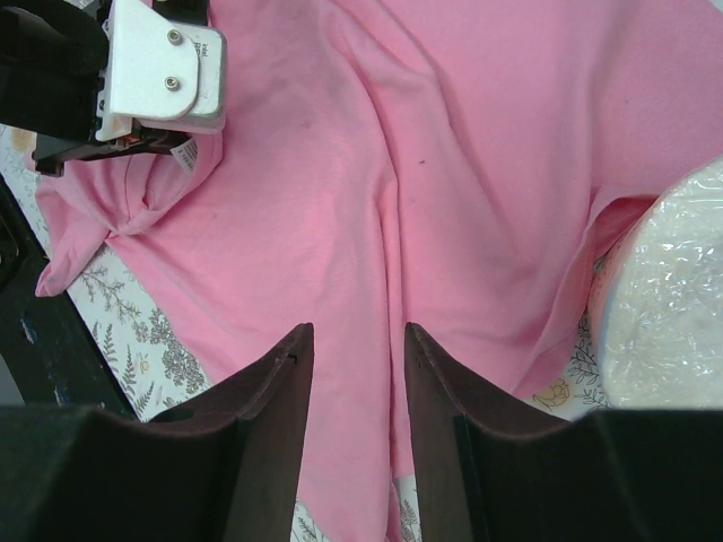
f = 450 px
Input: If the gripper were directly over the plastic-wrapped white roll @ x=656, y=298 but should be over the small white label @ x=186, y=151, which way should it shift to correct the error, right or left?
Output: Left.
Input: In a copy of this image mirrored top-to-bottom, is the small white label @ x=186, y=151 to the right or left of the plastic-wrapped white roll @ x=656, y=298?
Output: Left.
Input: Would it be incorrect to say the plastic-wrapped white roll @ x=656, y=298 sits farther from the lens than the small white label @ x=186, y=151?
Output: Yes.
